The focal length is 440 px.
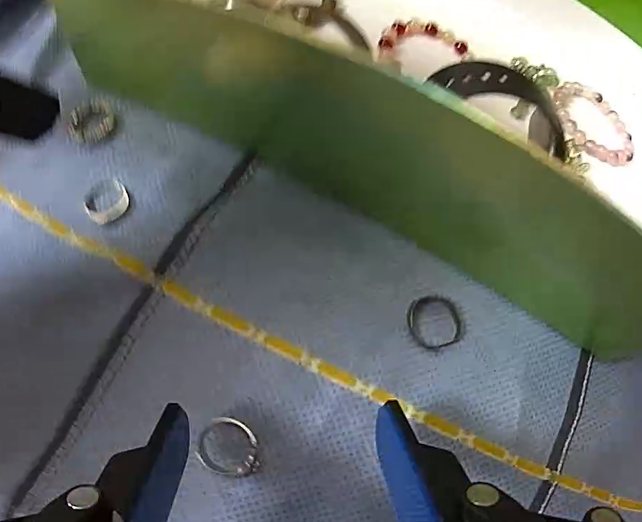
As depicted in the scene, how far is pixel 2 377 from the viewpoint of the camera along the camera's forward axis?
11.9 cm

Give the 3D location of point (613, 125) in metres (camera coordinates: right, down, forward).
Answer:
(0.166, -0.080, 0.198)

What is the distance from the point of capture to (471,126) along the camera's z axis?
98 millimetres

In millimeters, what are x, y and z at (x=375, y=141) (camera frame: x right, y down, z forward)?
(16, -34, 121)

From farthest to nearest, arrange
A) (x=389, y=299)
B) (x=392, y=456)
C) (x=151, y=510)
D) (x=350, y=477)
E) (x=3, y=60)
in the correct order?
(x=3, y=60), (x=389, y=299), (x=350, y=477), (x=392, y=456), (x=151, y=510)

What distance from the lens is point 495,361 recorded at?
143 mm

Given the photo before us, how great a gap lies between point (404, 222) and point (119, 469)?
115 millimetres

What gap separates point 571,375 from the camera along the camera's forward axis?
144 millimetres

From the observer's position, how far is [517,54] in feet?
0.681

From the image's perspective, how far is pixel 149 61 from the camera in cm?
13.6

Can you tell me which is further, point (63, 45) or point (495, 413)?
point (63, 45)

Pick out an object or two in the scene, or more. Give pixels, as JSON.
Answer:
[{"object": "dark ring", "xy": [434, 321]}, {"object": "thin silver ring", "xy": [229, 446]}, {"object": "clear ring", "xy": [107, 200]}, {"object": "studded ring", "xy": [92, 121]}]

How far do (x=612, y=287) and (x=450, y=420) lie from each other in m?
0.068

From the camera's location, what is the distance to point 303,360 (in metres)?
0.136

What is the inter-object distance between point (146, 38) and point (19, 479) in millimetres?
155

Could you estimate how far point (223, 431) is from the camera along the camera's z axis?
124 mm

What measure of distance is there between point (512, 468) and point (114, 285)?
0.152m

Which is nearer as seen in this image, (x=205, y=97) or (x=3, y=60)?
(x=205, y=97)
